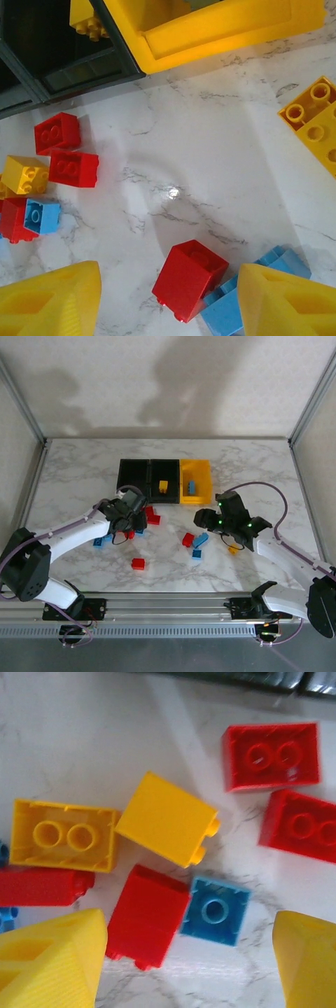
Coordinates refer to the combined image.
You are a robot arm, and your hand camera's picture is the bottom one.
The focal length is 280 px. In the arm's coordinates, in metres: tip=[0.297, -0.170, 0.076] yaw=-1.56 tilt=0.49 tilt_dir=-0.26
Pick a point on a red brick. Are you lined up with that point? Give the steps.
Red brick: at (148, 913)
Spot straight below the gripper: (180, 897)
Gap right in the image ≈ -0.015 m
Gap up in the image ≈ -0.007 m
Image right, in the arm's axes = (cos(yaw), sin(yaw)) = (cos(-1.56), sin(-1.56)) = (0.011, -1.000)
Image up, in the arm's axes = (-sin(yaw), cos(yaw)) = (1.000, 0.011)
Move = gap right × image right + gap up × image up = -0.015 × (0.011, -1.000) + (-0.007) × (1.000, 0.011) = (-0.007, 0.015) m
New position = tip + move = (0.297, -0.170) + (-0.007, 0.015) = (0.290, -0.155) m
Length of the move = √((-0.007)² + 0.015²) = 0.017 m
Lined up (within 0.02 m)? 0.017 < 0.02, so yes
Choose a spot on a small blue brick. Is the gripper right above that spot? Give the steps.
Small blue brick: at (214, 910)
Spot straight below the gripper: (180, 897)
Gap right in the image ≈ 0.019 m
Gap up in the image ≈ -0.010 m
Image right, in the arm's axes = (cos(yaw), sin(yaw)) = (cos(-1.56), sin(-1.56)) = (0.011, -1.000)
Image up, in the arm's axes = (-sin(yaw), cos(yaw)) = (1.000, 0.011)
Move = gap right × image right + gap up × image up = 0.019 × (0.011, -1.000) + (-0.010) × (1.000, 0.011) = (-0.010, -0.019) m
New position = tip + move = (0.297, -0.170) + (-0.010, -0.019) = (0.287, -0.189) m
Length of the move = √((-0.010)² + (-0.019)²) = 0.021 m
Lined up (within 0.02 m)? 0.021 ≥ 0.02, so no
